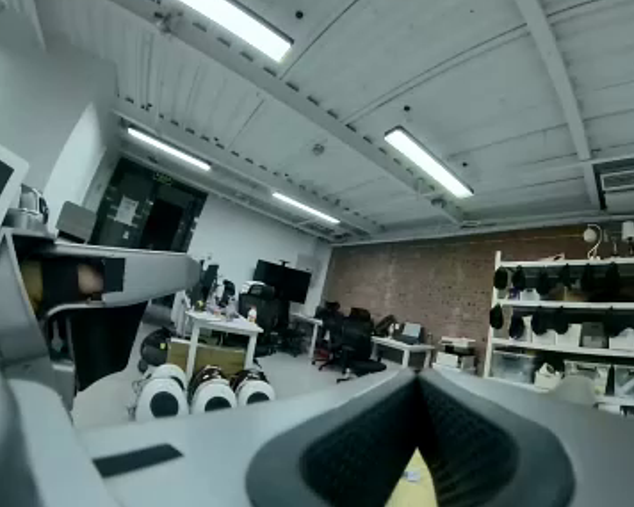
1. What's the distance from my viewpoint to point <549, 322>?
1.81 m
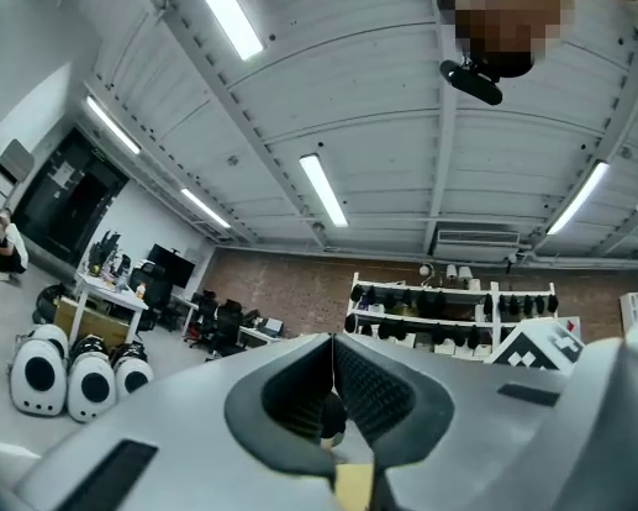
2. What's the distance from my viewpoint to point <231, 304>?
3.11 m
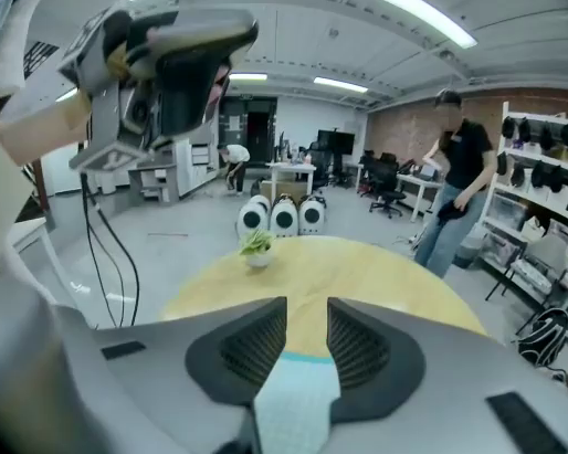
3. What's the distance from my viewpoint to point <161, 190>?
2.75 m
